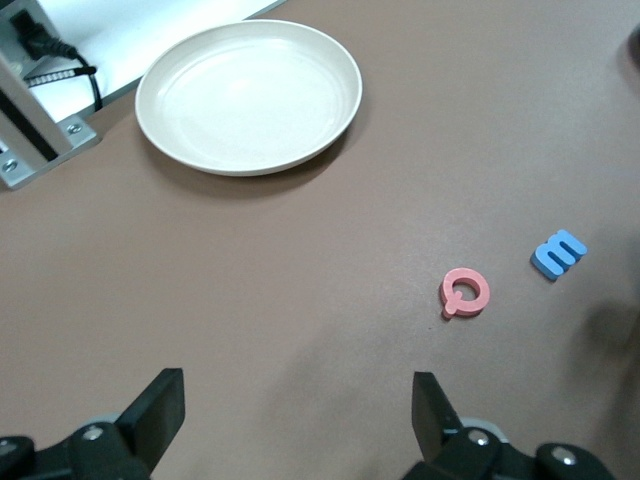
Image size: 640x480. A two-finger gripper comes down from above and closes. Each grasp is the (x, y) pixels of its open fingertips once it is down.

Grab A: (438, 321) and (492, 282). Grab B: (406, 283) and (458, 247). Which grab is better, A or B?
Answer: A

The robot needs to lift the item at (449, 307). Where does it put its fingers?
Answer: [[429, 270], [496, 319]]

